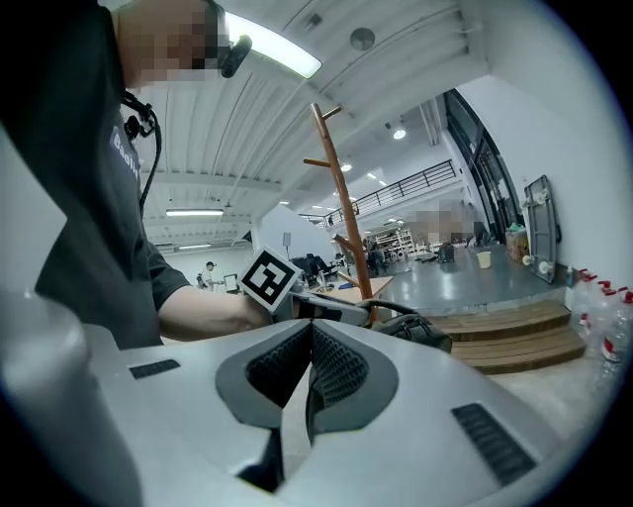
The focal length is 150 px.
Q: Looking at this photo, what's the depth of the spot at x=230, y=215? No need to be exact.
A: 369 cm
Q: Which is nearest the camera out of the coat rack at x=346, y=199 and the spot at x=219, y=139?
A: the coat rack at x=346, y=199
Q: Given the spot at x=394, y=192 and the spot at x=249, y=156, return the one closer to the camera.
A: the spot at x=249, y=156
